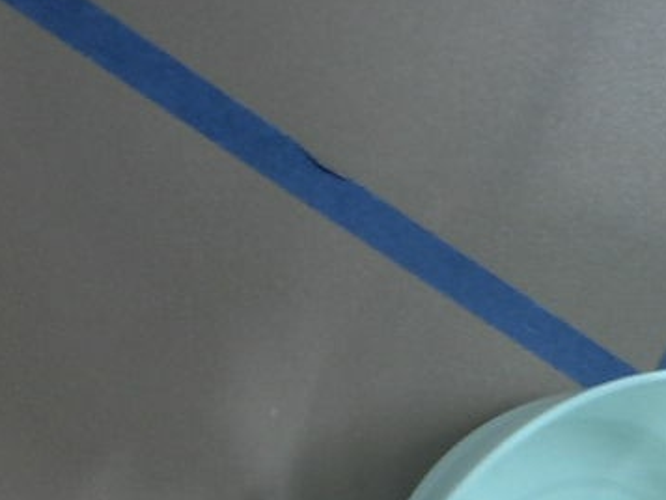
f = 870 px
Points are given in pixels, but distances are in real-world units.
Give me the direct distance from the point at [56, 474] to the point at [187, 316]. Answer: 4.1 centimeters
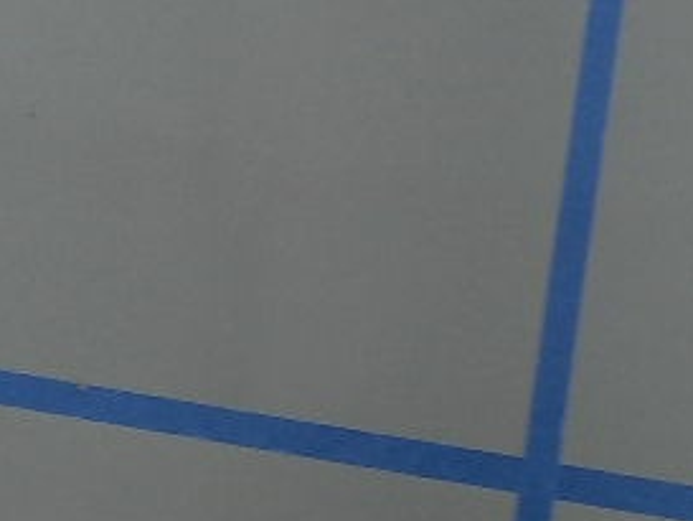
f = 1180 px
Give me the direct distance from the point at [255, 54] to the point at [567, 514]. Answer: 16.2 centimeters
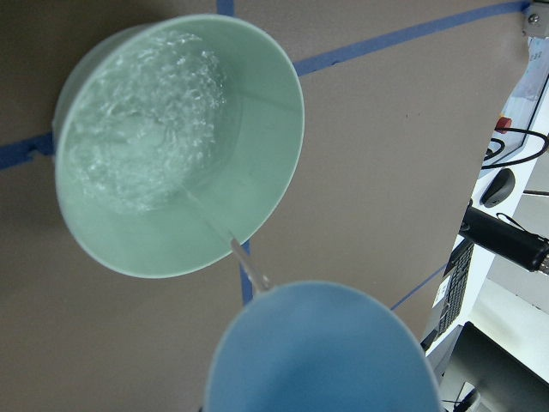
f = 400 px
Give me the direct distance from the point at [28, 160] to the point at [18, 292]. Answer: 6.9 centimeters
